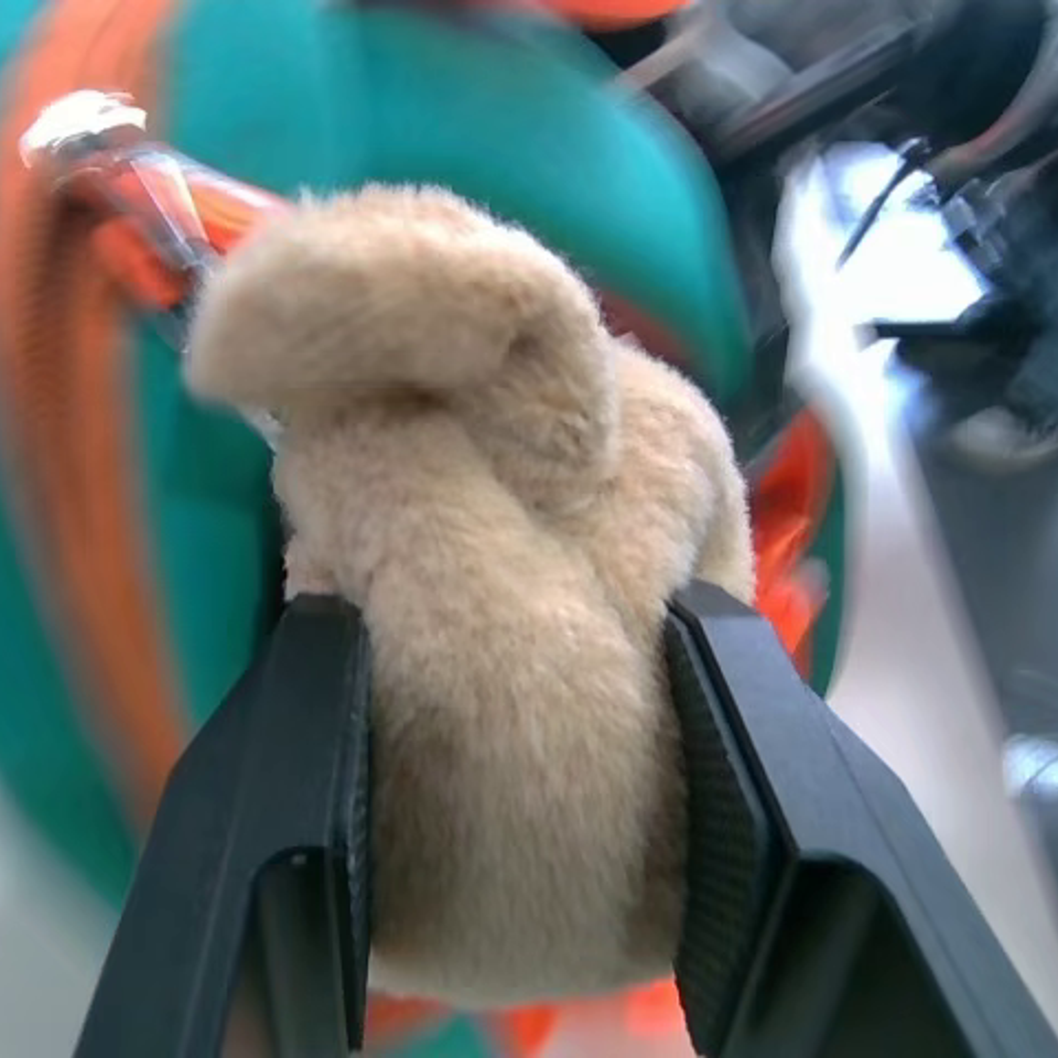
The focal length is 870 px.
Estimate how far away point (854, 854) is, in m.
0.06
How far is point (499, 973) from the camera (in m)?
0.08
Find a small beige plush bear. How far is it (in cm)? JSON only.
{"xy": [494, 640], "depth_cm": 7.5}
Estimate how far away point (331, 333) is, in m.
0.07
